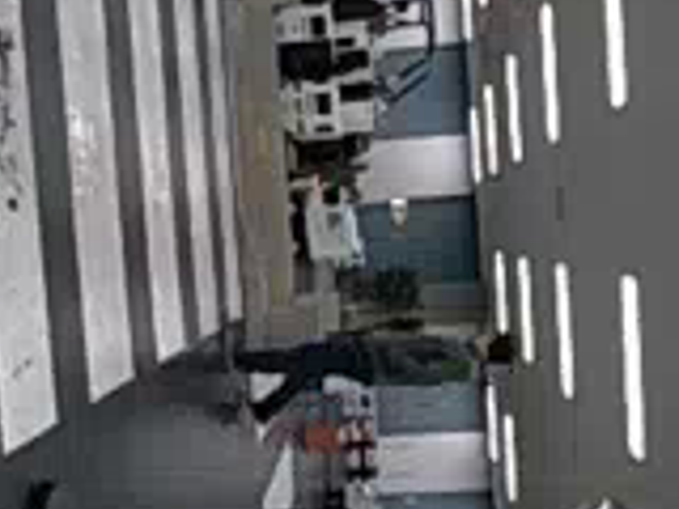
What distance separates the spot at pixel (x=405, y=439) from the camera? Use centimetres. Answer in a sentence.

The depth of the spot at pixel (x=405, y=439) is 1234.8 centimetres.

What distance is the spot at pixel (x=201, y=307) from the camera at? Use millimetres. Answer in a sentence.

The distance from the camera to the spot at pixel (x=201, y=307) is 5026 millimetres.

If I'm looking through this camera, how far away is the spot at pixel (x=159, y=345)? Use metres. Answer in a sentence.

Along the camera's viewing axis, the spot at pixel (x=159, y=345) is 4.057 metres out.

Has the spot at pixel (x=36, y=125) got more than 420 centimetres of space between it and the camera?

no

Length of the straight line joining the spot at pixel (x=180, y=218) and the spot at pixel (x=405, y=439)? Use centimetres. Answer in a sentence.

The distance of the spot at pixel (x=180, y=218) from the spot at pixel (x=405, y=439) is about 833.4 centimetres.

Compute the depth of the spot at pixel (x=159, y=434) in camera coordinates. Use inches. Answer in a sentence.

From where the picture was taken, the spot at pixel (x=159, y=434) is about 155.3 inches away.

